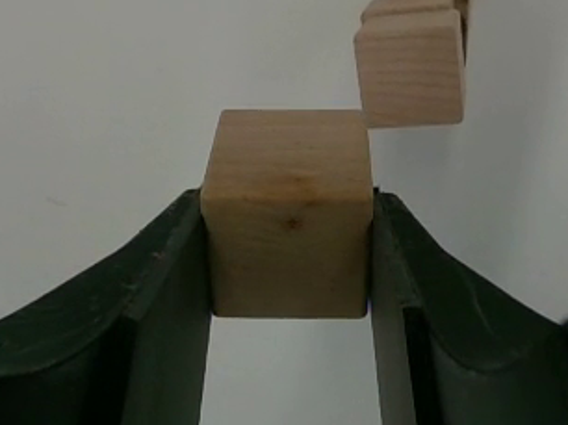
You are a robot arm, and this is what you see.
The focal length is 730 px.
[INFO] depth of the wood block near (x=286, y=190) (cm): 12.6
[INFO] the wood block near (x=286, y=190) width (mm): 30
